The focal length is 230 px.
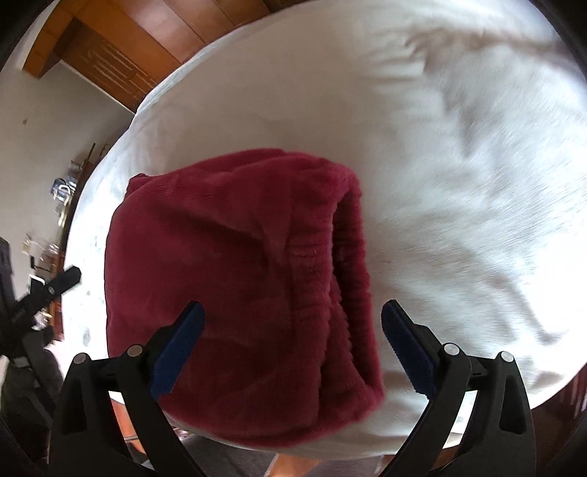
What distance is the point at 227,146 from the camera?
275 millimetres

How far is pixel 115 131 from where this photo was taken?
92.04 inches

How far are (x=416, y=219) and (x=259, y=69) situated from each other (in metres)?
0.335

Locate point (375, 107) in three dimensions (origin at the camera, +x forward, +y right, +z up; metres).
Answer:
(0.197, 0.087, 0.140)

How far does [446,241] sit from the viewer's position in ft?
0.497

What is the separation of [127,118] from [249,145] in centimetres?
394.5

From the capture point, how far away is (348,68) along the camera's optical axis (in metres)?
0.223

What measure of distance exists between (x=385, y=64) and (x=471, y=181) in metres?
0.180

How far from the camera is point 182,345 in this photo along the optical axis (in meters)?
0.086

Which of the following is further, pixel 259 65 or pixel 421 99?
pixel 259 65

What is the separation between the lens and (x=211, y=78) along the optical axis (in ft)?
1.149

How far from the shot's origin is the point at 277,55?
0.287 meters

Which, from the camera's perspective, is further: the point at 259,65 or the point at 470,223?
the point at 259,65

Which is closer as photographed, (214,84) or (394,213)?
(394,213)

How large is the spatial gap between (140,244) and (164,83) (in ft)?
5.124

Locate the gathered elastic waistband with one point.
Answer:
(348, 265)

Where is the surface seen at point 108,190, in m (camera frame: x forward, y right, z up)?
(0.460, -0.496, 0.140)

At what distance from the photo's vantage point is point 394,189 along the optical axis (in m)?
0.177
